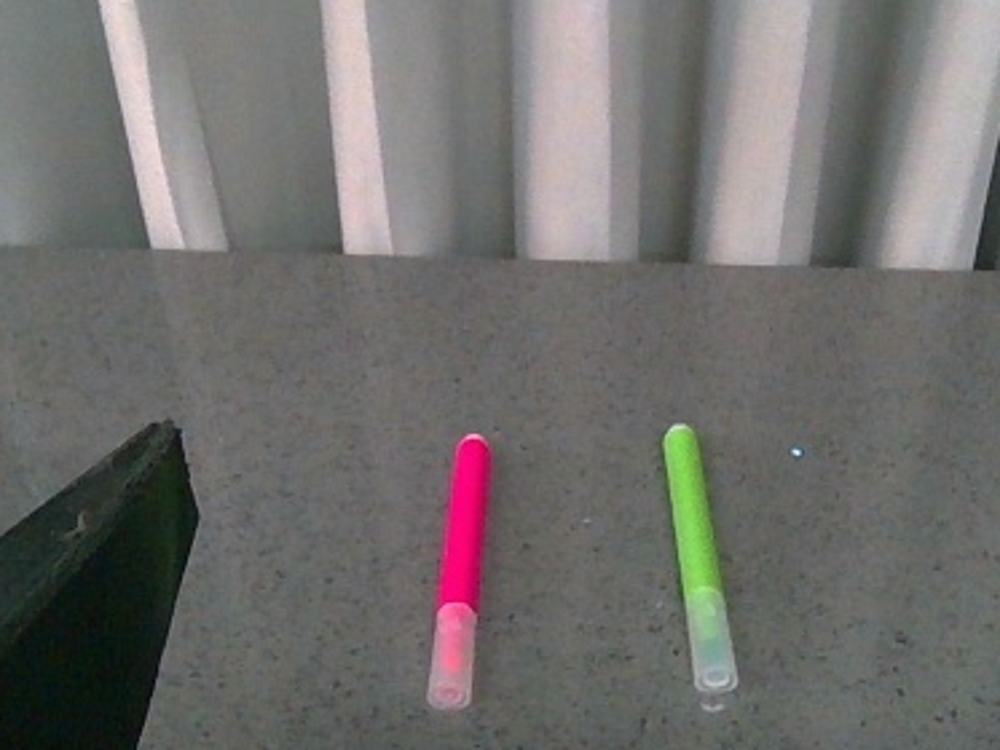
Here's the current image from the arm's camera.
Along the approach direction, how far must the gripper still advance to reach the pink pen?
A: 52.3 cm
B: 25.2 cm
B
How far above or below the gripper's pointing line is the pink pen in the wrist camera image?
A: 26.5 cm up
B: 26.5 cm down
B
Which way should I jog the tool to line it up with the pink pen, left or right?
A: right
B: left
B
